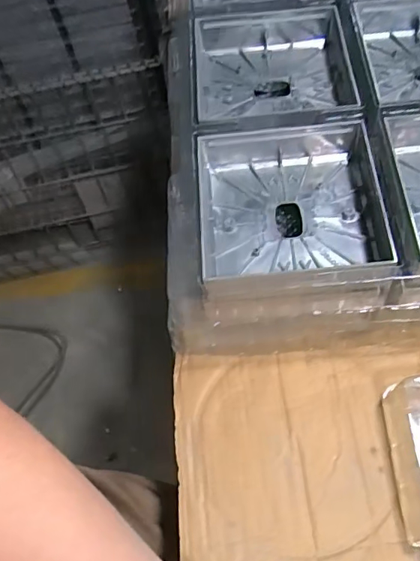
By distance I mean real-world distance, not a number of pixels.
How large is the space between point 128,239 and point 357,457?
1025 millimetres

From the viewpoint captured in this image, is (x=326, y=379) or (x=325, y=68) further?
(x=325, y=68)

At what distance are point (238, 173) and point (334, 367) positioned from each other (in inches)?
7.30

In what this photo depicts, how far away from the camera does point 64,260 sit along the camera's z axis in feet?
4.420

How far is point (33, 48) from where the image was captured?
1.103 meters

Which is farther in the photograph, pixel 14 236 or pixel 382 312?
pixel 14 236

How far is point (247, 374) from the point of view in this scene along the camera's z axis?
420mm

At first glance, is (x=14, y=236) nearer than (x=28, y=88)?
No

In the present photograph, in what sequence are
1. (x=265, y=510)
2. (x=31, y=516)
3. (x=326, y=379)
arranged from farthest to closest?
(x=326, y=379) → (x=265, y=510) → (x=31, y=516)

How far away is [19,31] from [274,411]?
1.012m

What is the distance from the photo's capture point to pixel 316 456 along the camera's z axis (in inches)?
14.84

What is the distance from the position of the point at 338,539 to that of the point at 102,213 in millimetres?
974

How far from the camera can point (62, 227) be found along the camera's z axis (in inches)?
51.86

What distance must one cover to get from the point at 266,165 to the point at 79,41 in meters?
0.857

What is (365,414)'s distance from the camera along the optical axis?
0.389 metres

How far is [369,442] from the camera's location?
37.8cm

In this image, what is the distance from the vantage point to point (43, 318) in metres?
1.341

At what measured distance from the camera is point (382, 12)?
50.6cm

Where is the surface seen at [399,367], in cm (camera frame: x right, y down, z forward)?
(16.2, 7.4, 41.0)

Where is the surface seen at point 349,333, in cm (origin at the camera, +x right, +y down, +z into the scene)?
(12.2, 4.7, 42.4)

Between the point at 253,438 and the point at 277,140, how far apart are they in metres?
0.245

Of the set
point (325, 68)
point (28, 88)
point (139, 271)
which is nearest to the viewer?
point (325, 68)

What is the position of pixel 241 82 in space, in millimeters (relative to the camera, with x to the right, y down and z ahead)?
(31, -189, 486)
